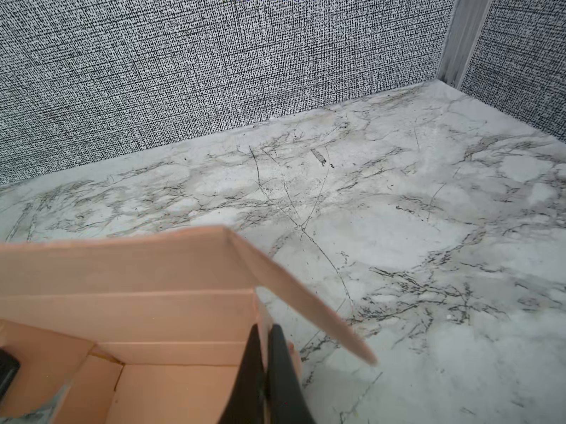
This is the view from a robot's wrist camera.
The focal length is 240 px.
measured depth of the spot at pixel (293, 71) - 43.0 centimeters
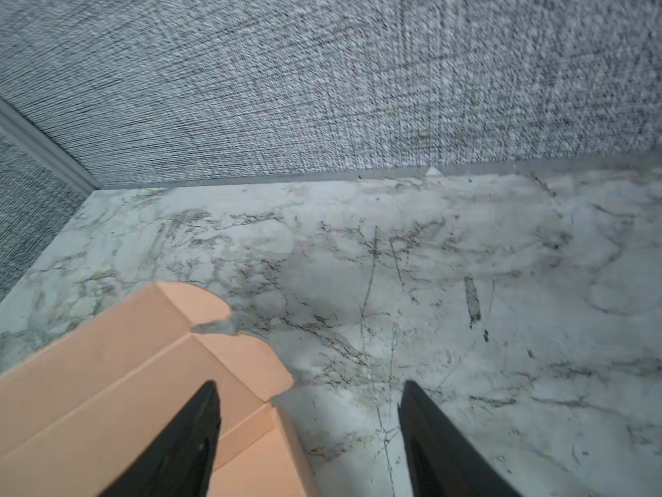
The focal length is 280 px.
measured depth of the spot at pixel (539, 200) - 29.5 centimeters
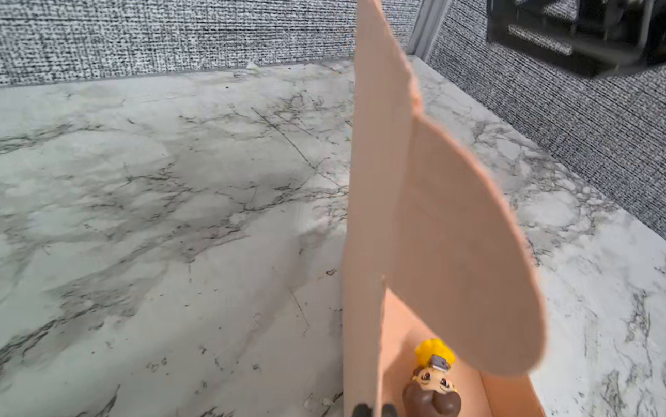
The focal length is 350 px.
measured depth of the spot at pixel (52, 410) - 17.6 centimeters
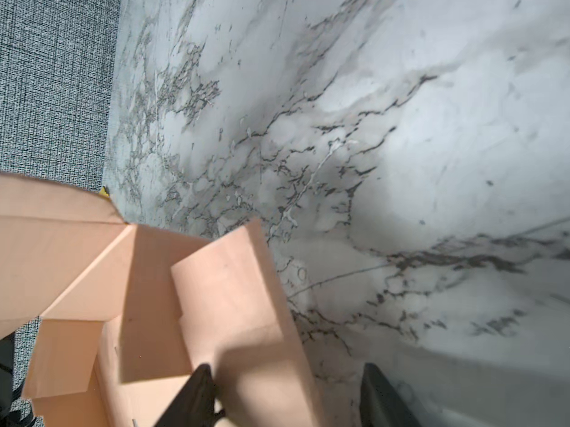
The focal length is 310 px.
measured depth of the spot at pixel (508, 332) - 7.1 centimeters
